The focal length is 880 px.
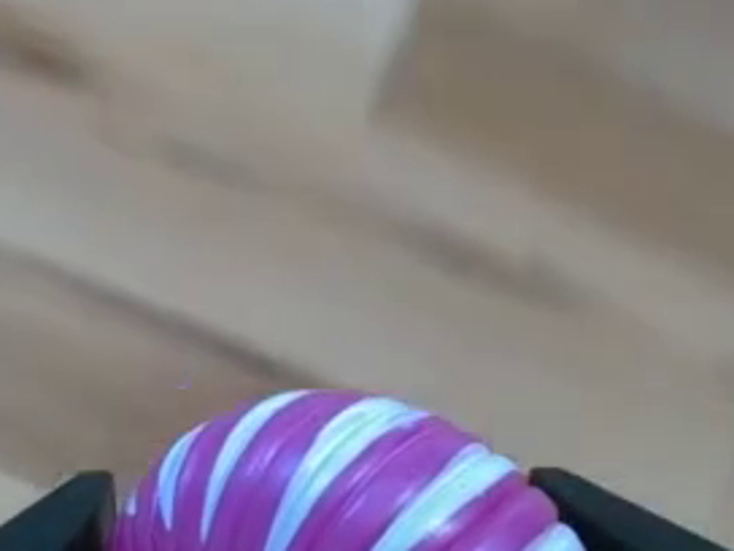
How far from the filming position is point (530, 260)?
0.19 metres

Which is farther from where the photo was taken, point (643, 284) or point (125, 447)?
point (643, 284)

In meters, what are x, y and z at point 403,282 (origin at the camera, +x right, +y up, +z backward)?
(0.007, -0.002, -0.186)

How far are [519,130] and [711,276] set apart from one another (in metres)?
0.05

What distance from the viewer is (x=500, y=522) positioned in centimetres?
7.3

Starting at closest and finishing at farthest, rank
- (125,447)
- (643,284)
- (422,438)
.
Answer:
(422,438) → (125,447) → (643,284)

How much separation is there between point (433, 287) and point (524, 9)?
0.06 meters

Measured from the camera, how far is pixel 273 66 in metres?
0.19

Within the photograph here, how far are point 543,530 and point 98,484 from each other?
2.01 inches

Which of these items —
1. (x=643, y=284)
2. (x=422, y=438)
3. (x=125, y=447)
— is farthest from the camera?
(x=643, y=284)

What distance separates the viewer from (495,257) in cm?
19.0

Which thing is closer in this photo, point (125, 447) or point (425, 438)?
point (425, 438)

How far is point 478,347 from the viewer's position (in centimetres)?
18.6

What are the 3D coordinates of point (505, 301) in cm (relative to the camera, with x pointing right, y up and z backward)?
(2.8, -0.6, -18.9)

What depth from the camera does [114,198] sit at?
0.18 meters

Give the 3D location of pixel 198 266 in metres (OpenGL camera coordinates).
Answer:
(-0.035, 0.002, -0.180)

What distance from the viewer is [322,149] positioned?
0.19 m

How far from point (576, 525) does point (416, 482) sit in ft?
0.08

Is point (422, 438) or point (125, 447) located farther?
point (125, 447)

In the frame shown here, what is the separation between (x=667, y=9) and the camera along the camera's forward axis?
0.677ft

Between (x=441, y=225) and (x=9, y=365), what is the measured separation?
0.309 ft

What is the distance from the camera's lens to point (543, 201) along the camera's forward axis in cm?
19.4

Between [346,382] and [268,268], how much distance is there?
28 mm
